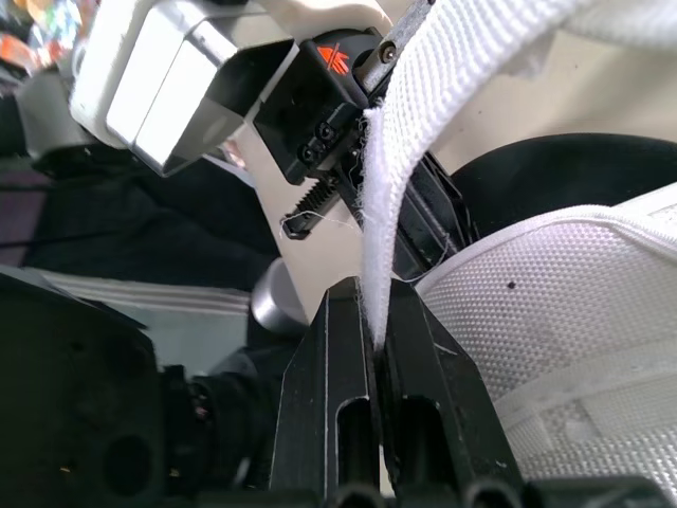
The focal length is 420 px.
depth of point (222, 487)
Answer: 27.6 centimetres
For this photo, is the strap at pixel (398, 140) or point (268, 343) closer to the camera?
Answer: the strap at pixel (398, 140)
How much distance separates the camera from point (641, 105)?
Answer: 15.3 centimetres
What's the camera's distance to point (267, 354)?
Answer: 35.6 centimetres
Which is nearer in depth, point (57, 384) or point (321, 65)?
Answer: point (321, 65)
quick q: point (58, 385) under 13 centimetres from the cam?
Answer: no
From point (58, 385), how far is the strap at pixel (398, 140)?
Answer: 23.0 centimetres
